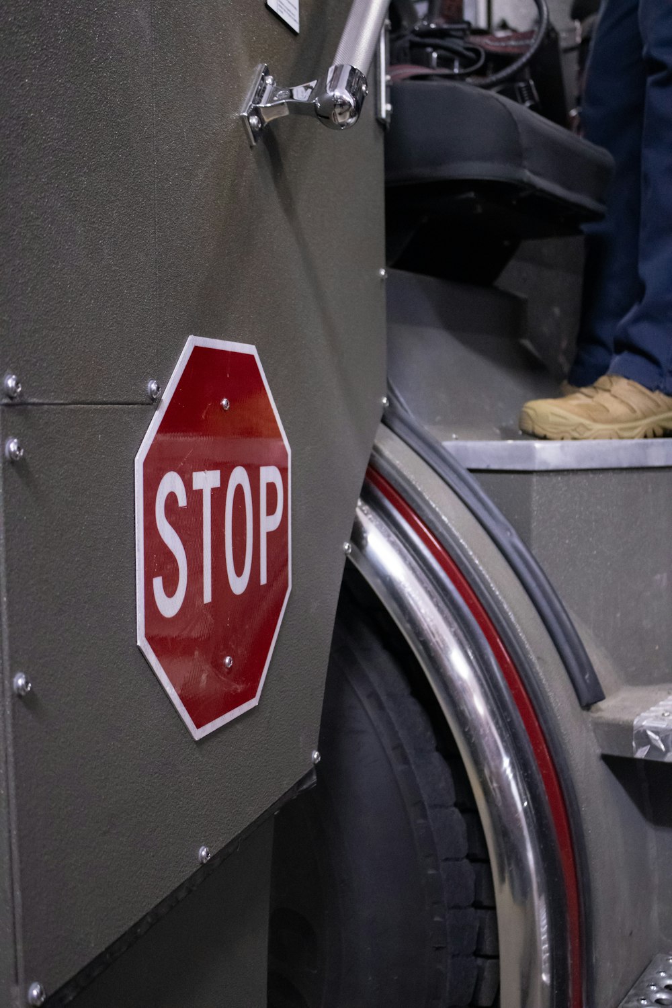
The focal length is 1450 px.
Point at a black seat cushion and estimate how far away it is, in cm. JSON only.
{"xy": [490, 147], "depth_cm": 214.9}
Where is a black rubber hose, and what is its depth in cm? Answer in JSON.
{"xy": [507, 546], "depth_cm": 193.1}
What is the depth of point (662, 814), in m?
2.04
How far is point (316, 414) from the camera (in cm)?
169.9
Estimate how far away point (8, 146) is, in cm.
117.9
